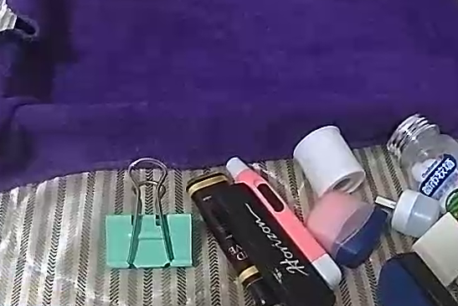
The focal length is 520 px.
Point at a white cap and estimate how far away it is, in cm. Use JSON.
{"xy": [328, 160], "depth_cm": 25.9}
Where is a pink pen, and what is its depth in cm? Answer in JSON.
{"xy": [282, 219], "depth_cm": 24.5}
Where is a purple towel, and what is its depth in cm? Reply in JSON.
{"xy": [240, 47], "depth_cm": 35.5}
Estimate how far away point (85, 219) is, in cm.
26.2
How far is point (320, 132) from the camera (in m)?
0.267
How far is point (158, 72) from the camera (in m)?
0.335
